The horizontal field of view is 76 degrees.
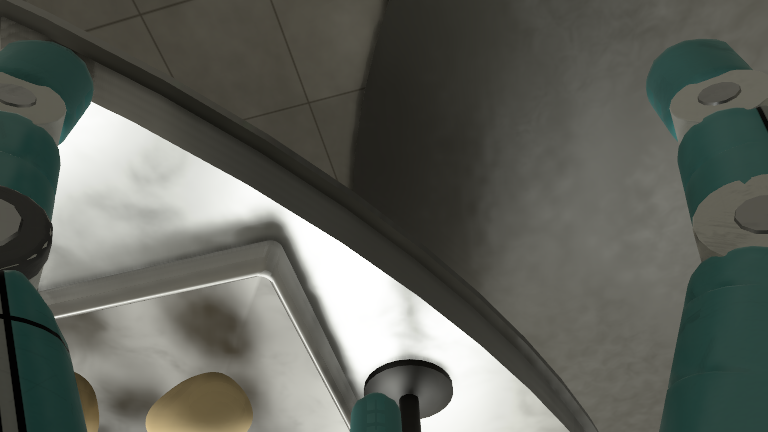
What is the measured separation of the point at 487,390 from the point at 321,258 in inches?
10.33

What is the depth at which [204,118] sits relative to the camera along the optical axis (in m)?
0.430

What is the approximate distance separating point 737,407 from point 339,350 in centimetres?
49.1

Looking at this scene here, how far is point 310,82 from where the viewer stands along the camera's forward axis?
1.225 m

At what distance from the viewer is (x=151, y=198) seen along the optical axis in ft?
1.344

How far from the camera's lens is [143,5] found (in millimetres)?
1119

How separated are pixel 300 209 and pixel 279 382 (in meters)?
0.222

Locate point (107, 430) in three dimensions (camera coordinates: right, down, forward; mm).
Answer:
(-329, 255, 588)

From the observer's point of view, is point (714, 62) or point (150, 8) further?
point (150, 8)

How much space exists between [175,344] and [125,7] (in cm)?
93.9

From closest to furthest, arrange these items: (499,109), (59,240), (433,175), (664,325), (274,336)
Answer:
(59,240), (274,336), (499,109), (433,175), (664,325)

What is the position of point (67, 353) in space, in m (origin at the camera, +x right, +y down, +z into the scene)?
(-0.041, 0.018, 0.063)

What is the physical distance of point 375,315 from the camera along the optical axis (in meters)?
0.491

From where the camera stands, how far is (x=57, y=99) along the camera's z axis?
9.4 centimetres

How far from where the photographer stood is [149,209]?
416mm

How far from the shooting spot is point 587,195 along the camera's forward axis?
141.2 centimetres

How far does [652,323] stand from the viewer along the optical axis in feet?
5.631

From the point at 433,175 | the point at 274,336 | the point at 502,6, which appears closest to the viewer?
the point at 274,336

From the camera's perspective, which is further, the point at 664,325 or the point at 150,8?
the point at 664,325

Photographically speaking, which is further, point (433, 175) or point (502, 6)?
point (433, 175)

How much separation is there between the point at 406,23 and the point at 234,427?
957 millimetres

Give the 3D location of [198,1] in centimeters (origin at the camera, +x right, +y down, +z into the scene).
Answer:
(-41.8, -48.4, 111.5)

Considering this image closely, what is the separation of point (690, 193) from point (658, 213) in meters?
1.562
